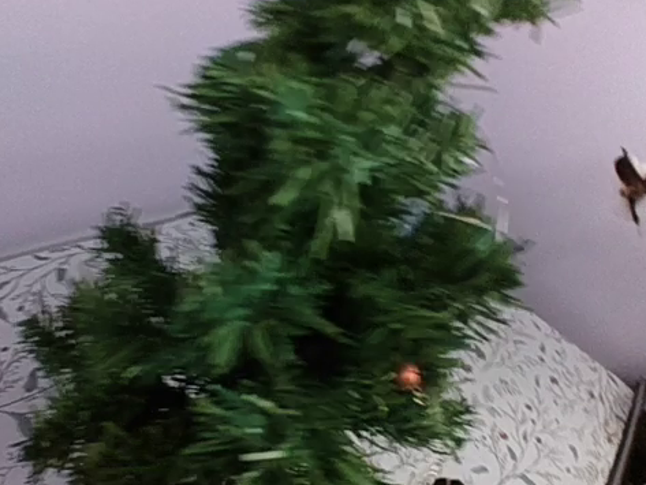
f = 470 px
> What's the distance to the spot at pixel (219, 19) from the camera position? I need it in inches.
22.9 in.
> What's the distance to the spot at pixel (30, 97) from the camera position? I need it in inches.
17.8 in.
> What's the distance to the spot at pixel (473, 373) from the camera position? I need it in inches.
23.3 in.
> What's the distance to the spot at pixel (186, 219) from the camera position? I need it in inches.
27.7 in.
> What's the distance to the spot at pixel (578, 97) from the camera position? I need it in inches.
27.8 in.
> What's the distance to the spot at pixel (79, 4) from the camera position? I need it in inches.
17.1 in.
